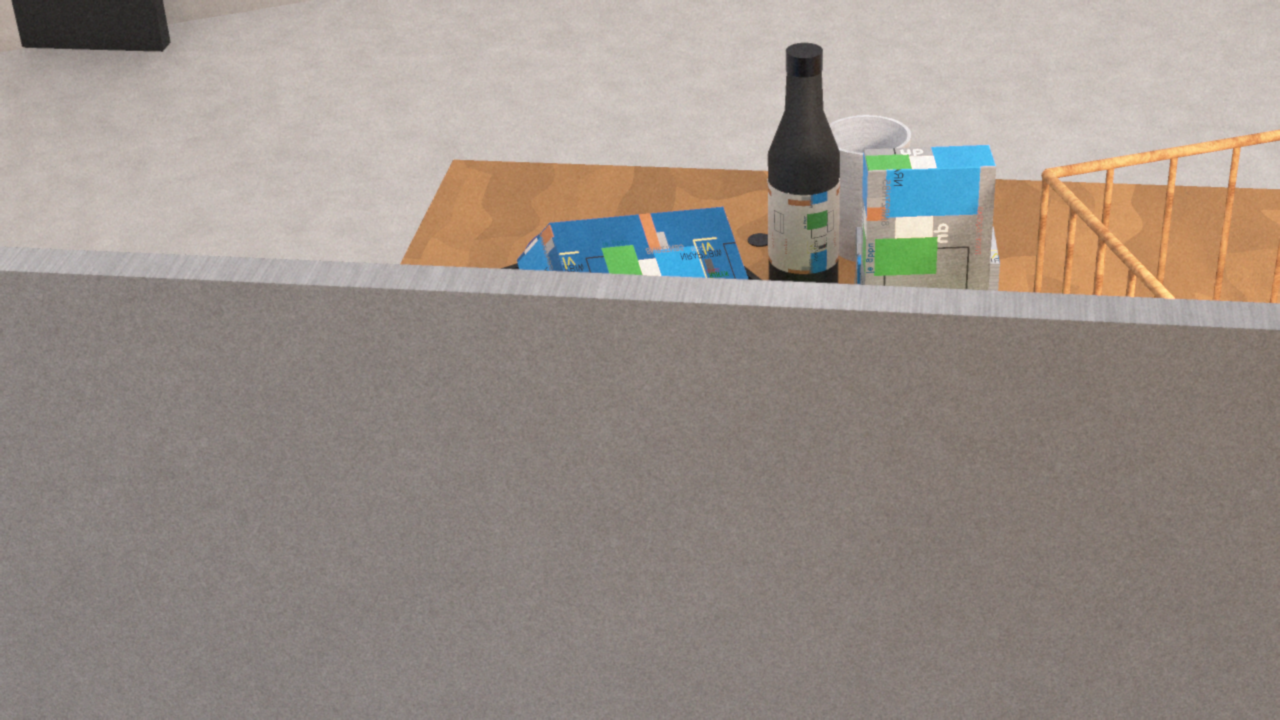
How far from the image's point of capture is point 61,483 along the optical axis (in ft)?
2.987

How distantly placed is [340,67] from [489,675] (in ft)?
11.682

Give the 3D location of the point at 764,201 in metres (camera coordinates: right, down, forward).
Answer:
(0.117, -0.149, 1.865)

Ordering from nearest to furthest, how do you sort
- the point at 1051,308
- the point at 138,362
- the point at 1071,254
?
the point at 1051,308, the point at 138,362, the point at 1071,254

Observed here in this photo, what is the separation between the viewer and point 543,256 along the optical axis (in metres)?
1.531

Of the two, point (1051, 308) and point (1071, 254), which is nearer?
point (1051, 308)

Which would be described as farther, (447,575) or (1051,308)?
(447,575)

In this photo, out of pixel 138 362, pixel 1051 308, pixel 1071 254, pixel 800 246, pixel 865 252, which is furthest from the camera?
pixel 800 246

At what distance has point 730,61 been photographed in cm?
429.7

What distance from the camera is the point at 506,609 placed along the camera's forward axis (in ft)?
2.985

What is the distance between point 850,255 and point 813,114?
193 mm

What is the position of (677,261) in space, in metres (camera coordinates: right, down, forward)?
(0.030, -0.078, 1.558)

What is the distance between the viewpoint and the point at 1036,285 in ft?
4.932

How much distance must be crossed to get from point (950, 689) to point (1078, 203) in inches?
23.62

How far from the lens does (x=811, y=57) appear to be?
1580 millimetres

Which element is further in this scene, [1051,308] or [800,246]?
[800,246]

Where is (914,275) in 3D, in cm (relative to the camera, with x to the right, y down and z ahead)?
(21.5, -6.6, 154.9)

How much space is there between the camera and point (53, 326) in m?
0.861

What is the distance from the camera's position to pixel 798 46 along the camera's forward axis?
1599 millimetres

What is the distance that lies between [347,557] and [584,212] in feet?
3.229

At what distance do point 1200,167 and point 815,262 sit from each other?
234.6 centimetres

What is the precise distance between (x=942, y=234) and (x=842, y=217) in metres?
0.223

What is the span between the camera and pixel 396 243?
12.081 ft
